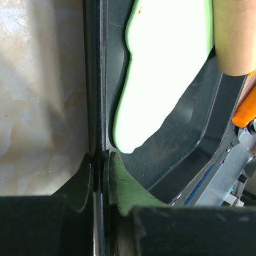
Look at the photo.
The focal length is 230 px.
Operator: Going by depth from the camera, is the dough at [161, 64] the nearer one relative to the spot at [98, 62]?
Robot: nope
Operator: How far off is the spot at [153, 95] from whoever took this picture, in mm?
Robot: The spot at [153, 95] sits about 179 mm away.
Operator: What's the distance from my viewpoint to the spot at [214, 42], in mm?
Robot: Roughly 223 mm from the viewpoint.
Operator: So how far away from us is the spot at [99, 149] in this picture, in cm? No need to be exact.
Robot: The camera is 12 cm from the spot at [99, 149].
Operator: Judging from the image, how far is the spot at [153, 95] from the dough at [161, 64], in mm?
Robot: I'd say 24 mm.
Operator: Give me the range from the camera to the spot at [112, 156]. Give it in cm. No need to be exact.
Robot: 14 cm.
